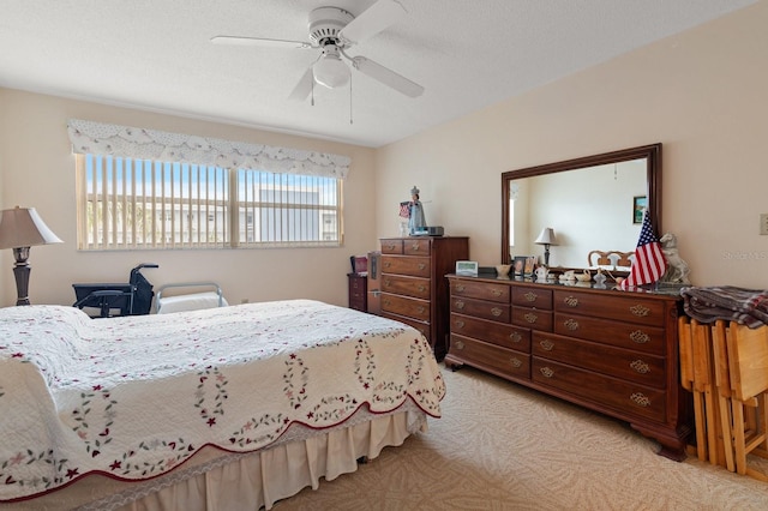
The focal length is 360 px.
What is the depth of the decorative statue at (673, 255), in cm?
243.0
